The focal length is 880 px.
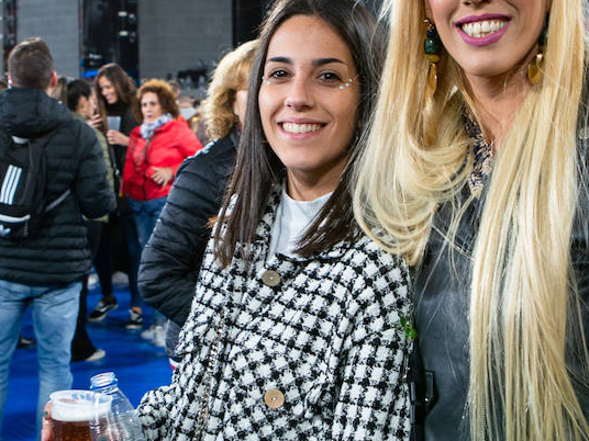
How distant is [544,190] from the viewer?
117 centimetres

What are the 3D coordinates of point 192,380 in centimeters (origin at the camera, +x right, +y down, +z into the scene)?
(-17, 27, 150)

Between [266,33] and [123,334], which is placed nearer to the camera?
[266,33]

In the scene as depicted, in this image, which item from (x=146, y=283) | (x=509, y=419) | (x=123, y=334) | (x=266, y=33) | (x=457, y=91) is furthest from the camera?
(x=123, y=334)

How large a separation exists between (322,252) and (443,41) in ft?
1.28

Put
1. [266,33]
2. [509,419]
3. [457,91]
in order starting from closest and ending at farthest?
[509,419] → [457,91] → [266,33]

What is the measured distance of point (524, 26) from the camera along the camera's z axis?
3.98 ft

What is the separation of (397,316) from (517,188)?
0.87ft

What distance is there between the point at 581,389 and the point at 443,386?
0.19 meters

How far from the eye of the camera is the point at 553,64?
3.96ft

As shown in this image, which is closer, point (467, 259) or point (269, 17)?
point (467, 259)

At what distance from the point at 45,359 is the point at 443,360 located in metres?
3.16

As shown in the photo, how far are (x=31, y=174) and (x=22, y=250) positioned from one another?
0.34 m

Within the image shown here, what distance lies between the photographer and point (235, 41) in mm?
20324

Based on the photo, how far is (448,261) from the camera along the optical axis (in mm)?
1249

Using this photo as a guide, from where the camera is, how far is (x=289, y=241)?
60.8 inches

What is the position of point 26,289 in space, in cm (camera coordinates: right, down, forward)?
(-120, 30, 396)

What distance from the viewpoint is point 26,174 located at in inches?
152

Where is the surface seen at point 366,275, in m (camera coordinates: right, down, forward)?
(0.11, 0.08, 1.33)

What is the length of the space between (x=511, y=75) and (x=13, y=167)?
9.90 feet

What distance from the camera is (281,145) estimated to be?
60.2 inches

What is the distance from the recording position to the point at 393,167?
135cm

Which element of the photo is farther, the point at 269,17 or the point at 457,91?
the point at 269,17
